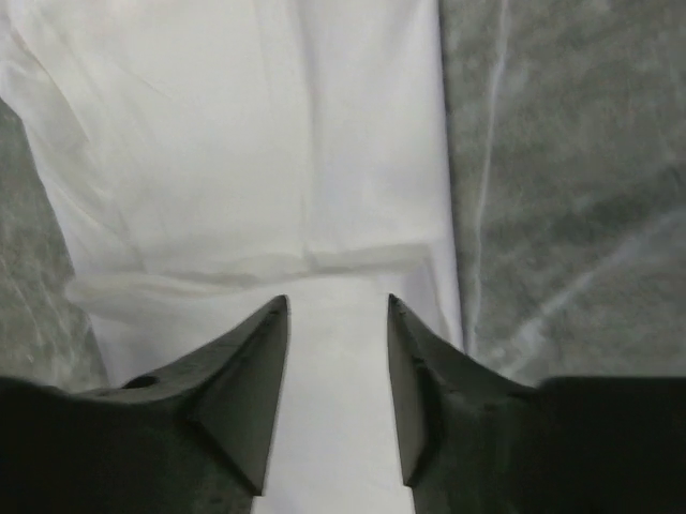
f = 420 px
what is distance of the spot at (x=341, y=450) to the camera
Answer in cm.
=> 26.2 centimetres or so.
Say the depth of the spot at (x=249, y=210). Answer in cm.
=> The depth is 24.8 centimetres.
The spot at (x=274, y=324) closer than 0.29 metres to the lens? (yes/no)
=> Yes
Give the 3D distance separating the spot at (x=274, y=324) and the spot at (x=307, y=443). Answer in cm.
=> 18.5 centimetres
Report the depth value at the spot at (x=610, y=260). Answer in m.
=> Approximately 0.184 metres.
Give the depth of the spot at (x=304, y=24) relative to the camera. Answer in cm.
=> Somewhere near 21.1 centimetres.
